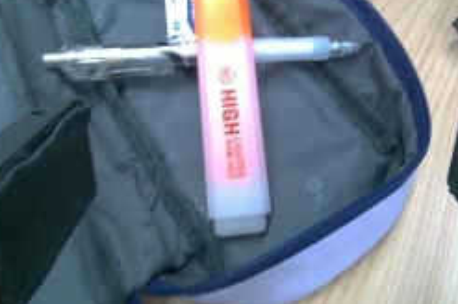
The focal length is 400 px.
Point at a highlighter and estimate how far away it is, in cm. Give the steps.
Position in the image: (234, 154)
Edge pixels: (201, 97), (256, 93)
Size in pixels = √((256 - 201)² + (97 - 93)²) = 55 px
Actual size ≈ 2.3 cm
Depth = focal length · actual size / size in pixels = 400 · 2.3 / 55 = 16.7 cm
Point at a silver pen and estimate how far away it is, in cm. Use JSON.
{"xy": [86, 62], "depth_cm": 18.2}
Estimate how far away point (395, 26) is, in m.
0.228
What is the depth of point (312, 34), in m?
0.207
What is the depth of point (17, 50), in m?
0.173
